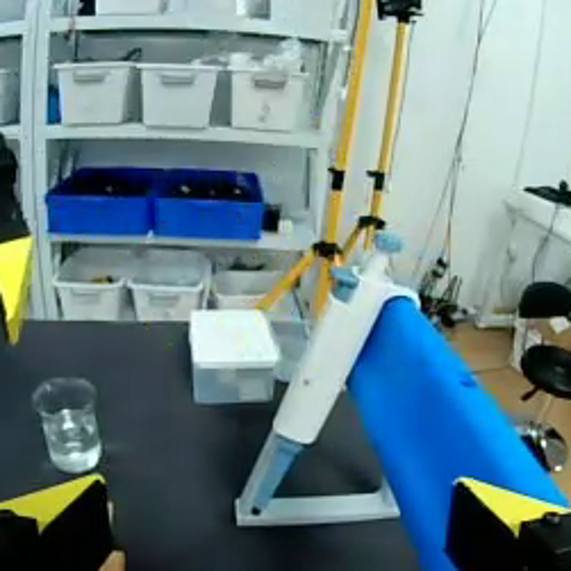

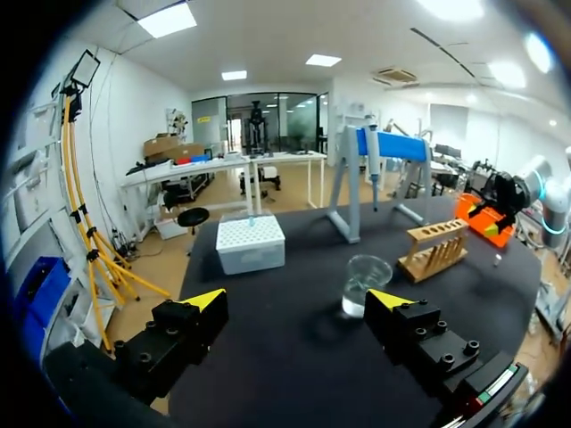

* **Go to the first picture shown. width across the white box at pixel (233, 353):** 10.8 centimeters.
